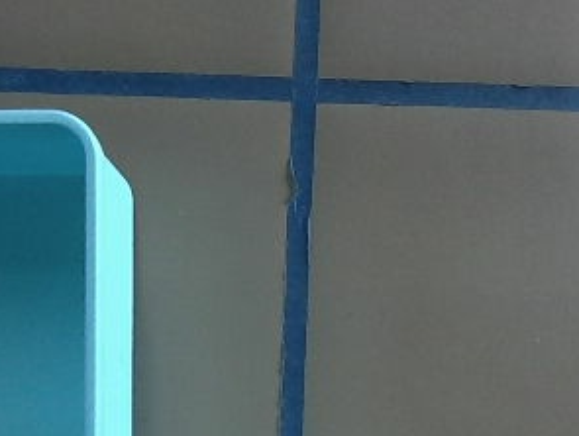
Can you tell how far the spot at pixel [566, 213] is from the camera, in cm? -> 38.4 cm
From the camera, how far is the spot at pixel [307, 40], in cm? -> 38.9 cm
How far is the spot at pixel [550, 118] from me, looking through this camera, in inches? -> 15.2 in
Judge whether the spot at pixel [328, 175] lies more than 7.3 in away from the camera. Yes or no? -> Yes
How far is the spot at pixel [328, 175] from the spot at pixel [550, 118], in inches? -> 3.8 in
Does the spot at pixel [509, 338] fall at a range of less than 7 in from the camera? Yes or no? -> No
